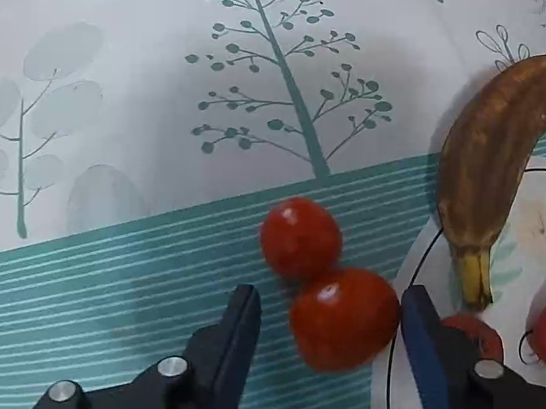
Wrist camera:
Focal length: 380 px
The horizontal direction the red tomato at (346, 315) must move in the image to reach the browned banana is right.
The answer for where the browned banana is vertically in the image relative to the red tomato at (346, 315) is up.
